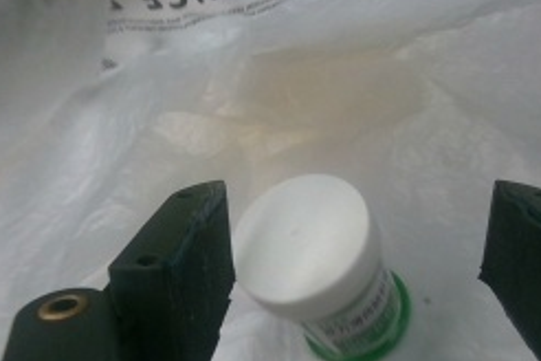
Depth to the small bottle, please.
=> 4.7 in
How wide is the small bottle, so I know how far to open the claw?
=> 1.3 in
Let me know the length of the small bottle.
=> 2.5 in
